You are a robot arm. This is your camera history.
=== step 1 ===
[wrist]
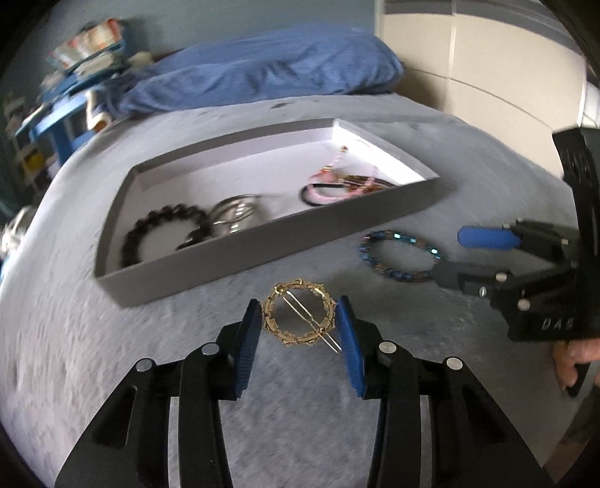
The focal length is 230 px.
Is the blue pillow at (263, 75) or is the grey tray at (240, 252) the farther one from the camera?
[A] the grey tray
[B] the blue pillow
B
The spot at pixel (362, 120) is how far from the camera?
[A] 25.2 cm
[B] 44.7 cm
B
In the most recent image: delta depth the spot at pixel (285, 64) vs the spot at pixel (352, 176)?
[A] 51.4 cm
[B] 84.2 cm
A
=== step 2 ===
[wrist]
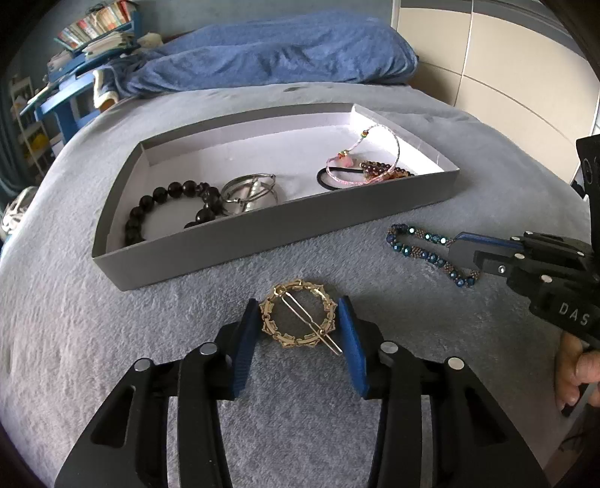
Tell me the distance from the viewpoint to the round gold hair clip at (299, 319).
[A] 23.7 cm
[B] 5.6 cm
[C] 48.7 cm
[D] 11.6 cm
D
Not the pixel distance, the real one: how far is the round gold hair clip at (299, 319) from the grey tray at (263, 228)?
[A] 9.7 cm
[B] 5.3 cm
B
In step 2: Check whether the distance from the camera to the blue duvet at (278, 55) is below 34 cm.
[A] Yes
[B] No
B
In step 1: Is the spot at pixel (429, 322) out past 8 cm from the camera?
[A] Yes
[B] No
A
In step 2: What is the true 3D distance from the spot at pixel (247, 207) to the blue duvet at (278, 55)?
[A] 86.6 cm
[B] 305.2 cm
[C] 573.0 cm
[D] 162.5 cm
A
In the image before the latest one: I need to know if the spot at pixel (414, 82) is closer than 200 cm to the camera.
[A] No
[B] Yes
B
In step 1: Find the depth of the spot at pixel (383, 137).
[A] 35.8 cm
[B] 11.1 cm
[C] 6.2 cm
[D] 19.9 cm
A
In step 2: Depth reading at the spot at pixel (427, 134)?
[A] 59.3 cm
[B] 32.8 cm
B
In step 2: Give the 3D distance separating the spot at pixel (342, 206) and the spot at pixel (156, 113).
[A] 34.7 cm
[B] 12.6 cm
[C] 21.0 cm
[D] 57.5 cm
D
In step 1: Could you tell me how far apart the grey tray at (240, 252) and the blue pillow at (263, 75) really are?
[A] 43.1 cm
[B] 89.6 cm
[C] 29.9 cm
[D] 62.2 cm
B
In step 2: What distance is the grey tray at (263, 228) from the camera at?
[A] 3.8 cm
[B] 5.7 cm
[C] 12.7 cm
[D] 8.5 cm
C
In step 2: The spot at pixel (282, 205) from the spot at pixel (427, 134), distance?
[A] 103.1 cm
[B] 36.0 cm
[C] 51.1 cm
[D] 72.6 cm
B
